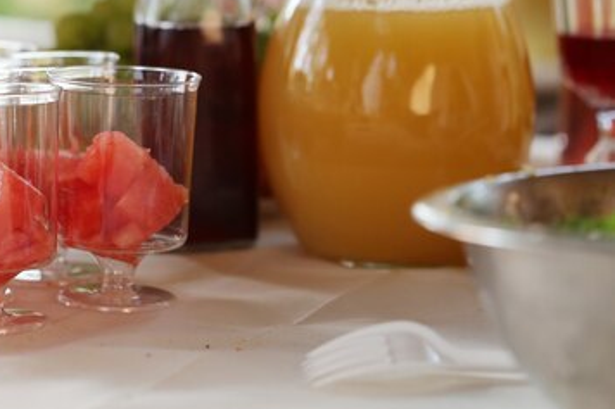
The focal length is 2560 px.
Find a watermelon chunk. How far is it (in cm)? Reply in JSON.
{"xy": [116, 195], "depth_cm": 113.2}
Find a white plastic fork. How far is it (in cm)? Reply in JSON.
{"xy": [405, 358], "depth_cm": 102.9}
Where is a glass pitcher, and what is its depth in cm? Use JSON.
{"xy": [394, 33], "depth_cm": 123.0}
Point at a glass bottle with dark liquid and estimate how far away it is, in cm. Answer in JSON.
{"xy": [201, 12], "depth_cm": 126.8}
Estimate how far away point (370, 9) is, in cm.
123.6
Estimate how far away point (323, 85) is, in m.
1.240
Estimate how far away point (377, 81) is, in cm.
122.8
